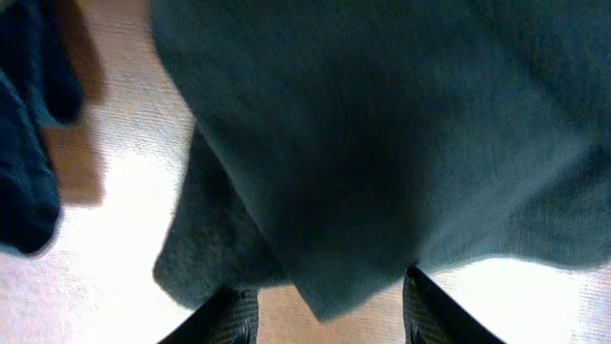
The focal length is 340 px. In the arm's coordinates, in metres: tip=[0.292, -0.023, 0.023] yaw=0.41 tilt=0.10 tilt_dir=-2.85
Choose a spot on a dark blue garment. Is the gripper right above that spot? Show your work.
Dark blue garment: pixel (39, 89)
Where the gripper would land: (337, 232)
Offset right in the image ≈ -0.090 m
Offset up in the image ≈ 0.048 m
Image right, in the arm's axes = (cos(yaw), sin(yaw)) = (cos(0.41), sin(0.41)) = (0.917, 0.399)
Image up, in the arm's axes = (-sin(yaw), cos(yaw)) = (-0.399, 0.917)
Move = offset right × image right + offset up × image up = -0.090 × (0.917, 0.399) + 0.048 × (-0.399, 0.917) = (-0.102, 0.008) m
New position = tip + move = (0.292, -0.023) + (-0.102, 0.008) = (0.190, -0.015) m
Length of the move = √((-0.102)² + 0.008²) = 0.102 m
Lined up (within 0.02 m)? 0.102 ≥ 0.02, so no
